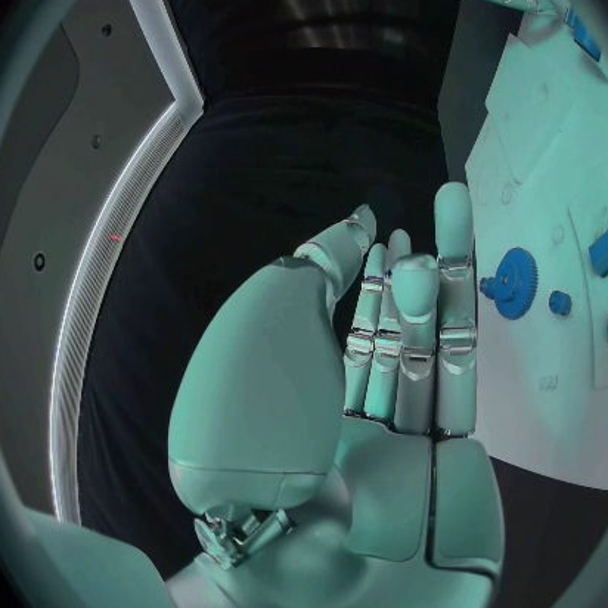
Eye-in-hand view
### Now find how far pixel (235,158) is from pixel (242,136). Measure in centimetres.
approx. 18.3 centimetres

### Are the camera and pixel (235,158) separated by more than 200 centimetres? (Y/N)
N

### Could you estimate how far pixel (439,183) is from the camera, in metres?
approx. 0.659 metres

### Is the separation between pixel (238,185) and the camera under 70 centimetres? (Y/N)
N

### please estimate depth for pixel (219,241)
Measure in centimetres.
approx. 81.9 centimetres

